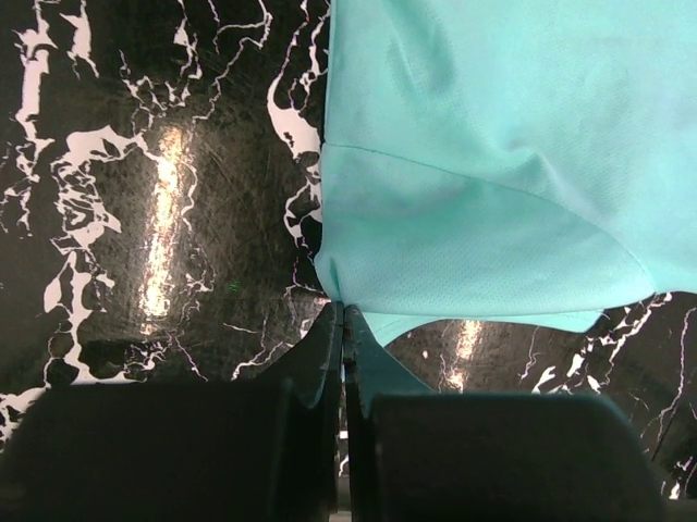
> Could you check if the teal t-shirt seen at (489, 164) is closer to the camera than 81 mm? True or false?
False.
> So how far away from us is the spot at (455, 133) in this picture? Tell me briefly.
Estimated at 187 mm.
> Give a pixel on the marbled table, and its distance along the optical axis in millimeters.
(164, 218), 182 mm
